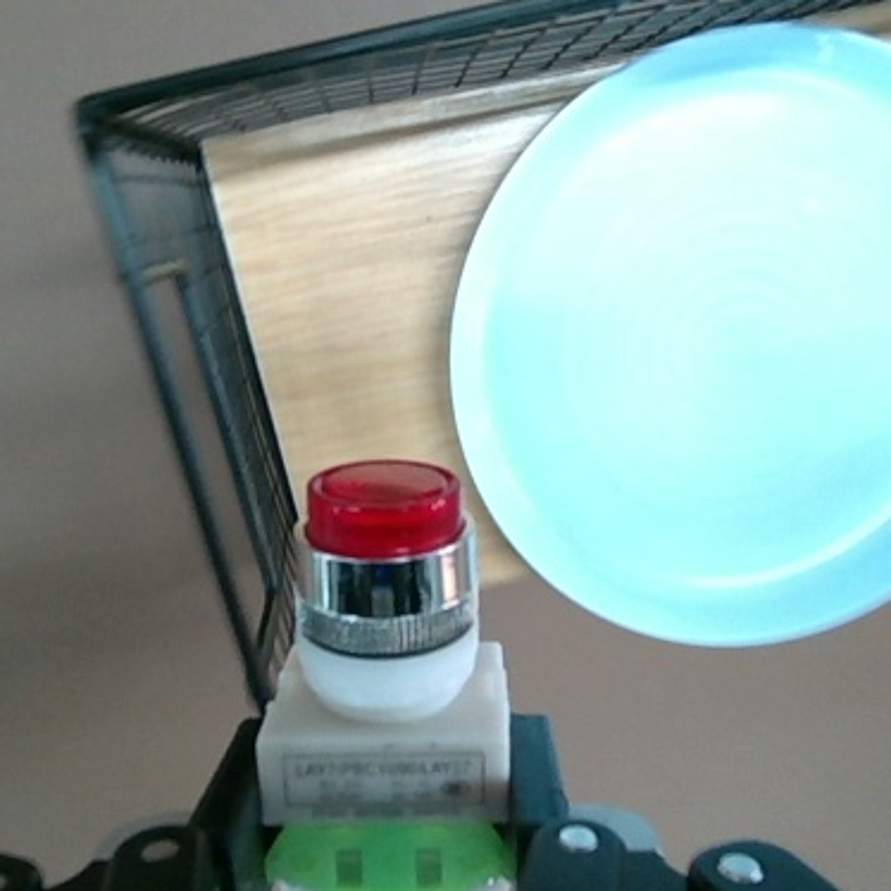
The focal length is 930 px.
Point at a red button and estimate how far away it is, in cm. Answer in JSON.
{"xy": [375, 511], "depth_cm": 13.8}
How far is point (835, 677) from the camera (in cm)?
51.0
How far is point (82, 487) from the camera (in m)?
0.442
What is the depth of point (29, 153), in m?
0.403
